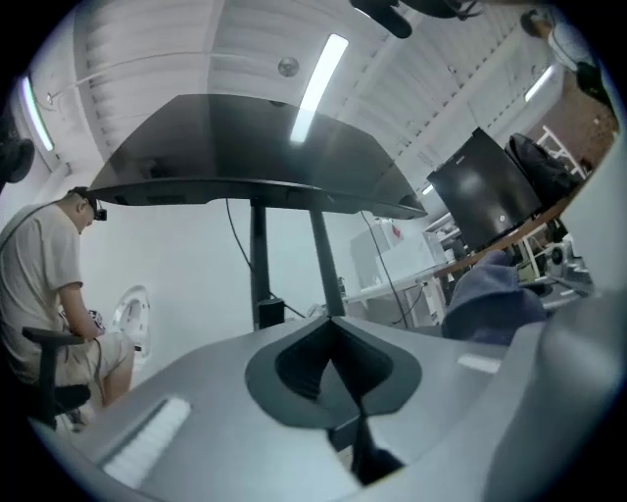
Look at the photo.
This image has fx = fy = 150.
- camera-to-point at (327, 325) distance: 95 mm
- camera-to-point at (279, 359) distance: 61 mm
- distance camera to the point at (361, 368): 69 mm
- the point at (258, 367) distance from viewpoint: 52 mm
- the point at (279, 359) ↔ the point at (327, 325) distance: 43 mm
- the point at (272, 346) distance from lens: 67 mm
